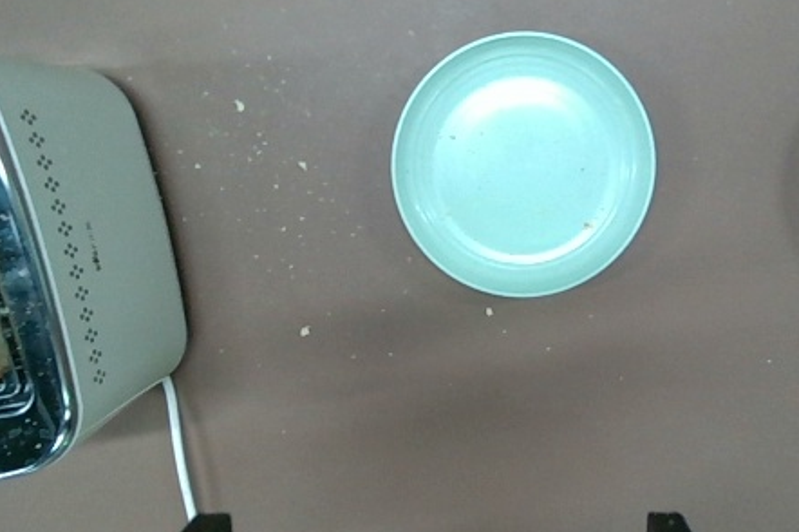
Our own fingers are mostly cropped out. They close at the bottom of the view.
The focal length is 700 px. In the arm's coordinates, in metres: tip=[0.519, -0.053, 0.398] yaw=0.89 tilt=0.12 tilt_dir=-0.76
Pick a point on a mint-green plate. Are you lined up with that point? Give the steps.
Mint-green plate: at (525, 163)
Going straight down, the gripper lands at: (478, 236)
Gap right in the picture ~ 0.037 m
Gap up in the picture ~ 0.056 m
Picture right, in the arm's axes = (cos(yaw), sin(yaw)) = (cos(0.89), sin(0.89)) = (0.629, 0.777)
Picture up, in the arm's axes = (-sin(yaw), cos(yaw)) = (-0.777, 0.629)
Move = gap right * picture right + gap up * picture up = 0.037 * (0.629, 0.777) + 0.056 * (-0.777, 0.629) = (-0.020, 0.064) m
New position = tip + move = (0.519, -0.053) + (-0.020, 0.064) = (0.499, 0.011) m
Length of the move = sqrt((-0.020)**2 + 0.064**2) = 0.067 m
Lined up (within 0.02 m)? 0.067 >= 0.02, so no
